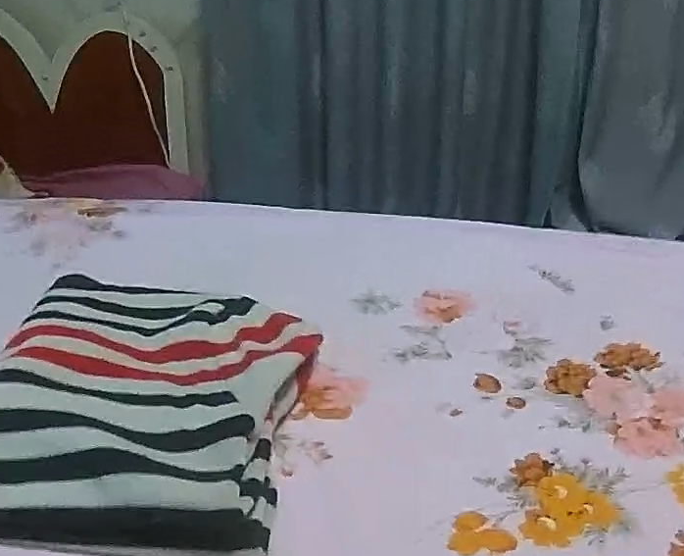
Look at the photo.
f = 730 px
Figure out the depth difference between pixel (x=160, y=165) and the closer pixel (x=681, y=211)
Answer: Around 34 cm
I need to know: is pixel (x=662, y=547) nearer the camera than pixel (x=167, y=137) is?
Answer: Yes
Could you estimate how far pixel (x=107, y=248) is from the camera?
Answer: Around 77 cm
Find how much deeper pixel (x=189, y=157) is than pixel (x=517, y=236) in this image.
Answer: Around 113 cm
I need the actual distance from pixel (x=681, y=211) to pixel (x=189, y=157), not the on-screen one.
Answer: Around 126 cm
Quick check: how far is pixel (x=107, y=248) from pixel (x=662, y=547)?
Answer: Around 62 cm
